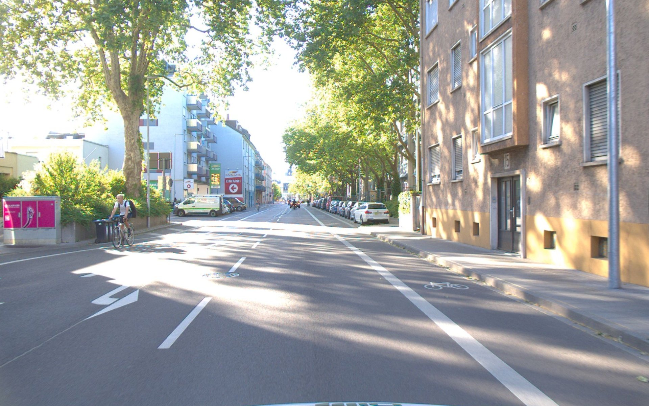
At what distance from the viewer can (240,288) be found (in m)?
9.24

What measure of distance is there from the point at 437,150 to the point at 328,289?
13.2 meters

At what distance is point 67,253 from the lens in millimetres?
16816

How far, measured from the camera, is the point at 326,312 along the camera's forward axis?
744 centimetres

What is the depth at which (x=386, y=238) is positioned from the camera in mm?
21609

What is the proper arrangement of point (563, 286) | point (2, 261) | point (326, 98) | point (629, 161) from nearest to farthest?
point (563, 286), point (629, 161), point (2, 261), point (326, 98)

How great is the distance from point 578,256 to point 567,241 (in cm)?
49

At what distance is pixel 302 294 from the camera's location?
874 centimetres

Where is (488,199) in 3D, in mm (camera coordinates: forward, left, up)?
(15661, -4546, -5)

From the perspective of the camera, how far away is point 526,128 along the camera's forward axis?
12.8 meters

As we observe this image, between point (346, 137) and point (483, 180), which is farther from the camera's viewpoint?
point (346, 137)

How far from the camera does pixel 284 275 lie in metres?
10.8

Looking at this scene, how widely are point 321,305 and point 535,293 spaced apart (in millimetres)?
3286

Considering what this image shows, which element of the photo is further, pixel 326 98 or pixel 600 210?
pixel 326 98

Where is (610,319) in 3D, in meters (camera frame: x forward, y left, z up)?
(6.36, -3.28, -1.33)

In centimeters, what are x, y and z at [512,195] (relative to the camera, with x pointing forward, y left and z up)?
(1432, -480, 11)

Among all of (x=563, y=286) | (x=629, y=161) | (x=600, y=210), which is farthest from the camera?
(x=600, y=210)

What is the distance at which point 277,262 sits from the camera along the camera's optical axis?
12914 millimetres

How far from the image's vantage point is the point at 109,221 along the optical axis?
2313 centimetres

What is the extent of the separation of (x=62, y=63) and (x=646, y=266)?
28601 millimetres

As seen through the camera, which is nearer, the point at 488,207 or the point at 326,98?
the point at 488,207

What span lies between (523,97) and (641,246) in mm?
5001

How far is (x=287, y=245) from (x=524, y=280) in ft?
31.8
